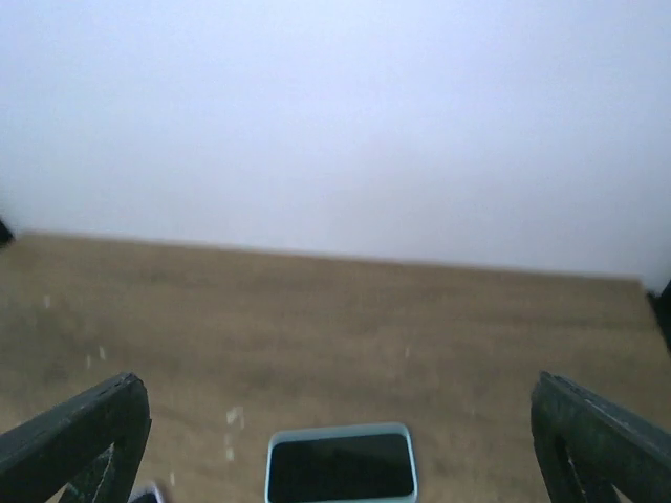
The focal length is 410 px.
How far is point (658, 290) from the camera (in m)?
0.57
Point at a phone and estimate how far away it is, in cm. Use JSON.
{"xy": [346, 463], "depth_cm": 41.8}
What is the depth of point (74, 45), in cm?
52.0
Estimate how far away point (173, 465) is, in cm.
44.8
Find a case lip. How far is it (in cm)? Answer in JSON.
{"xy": [371, 429], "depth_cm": 44.3}
